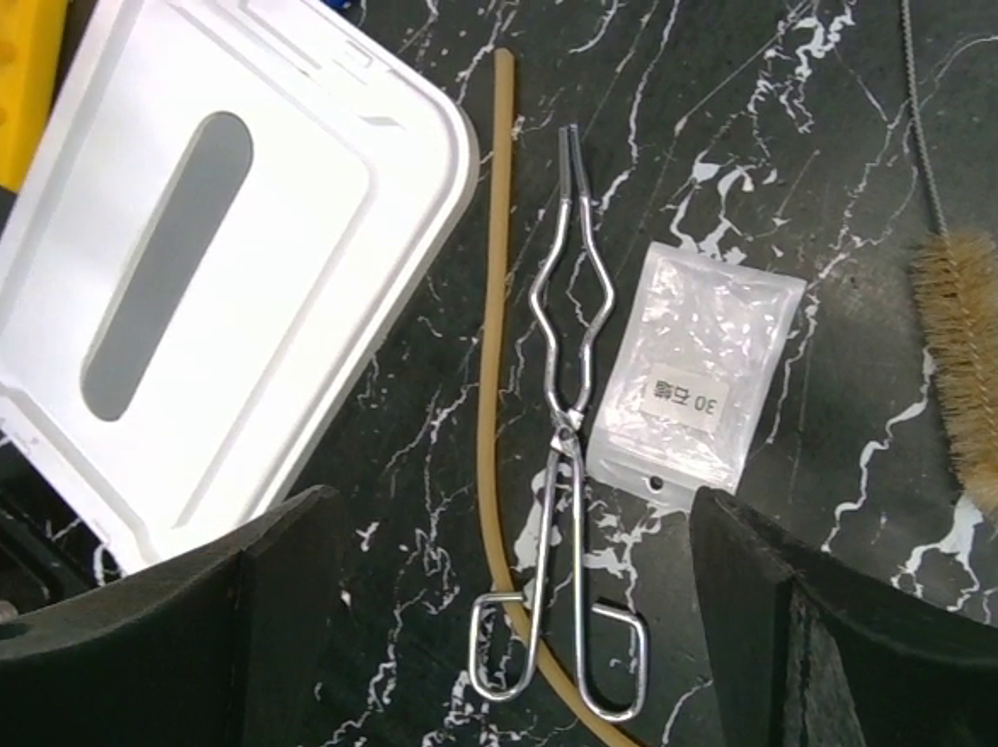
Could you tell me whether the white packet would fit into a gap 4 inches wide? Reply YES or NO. YES
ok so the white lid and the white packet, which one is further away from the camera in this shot the white lid
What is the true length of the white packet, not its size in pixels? roughly 3.7 inches
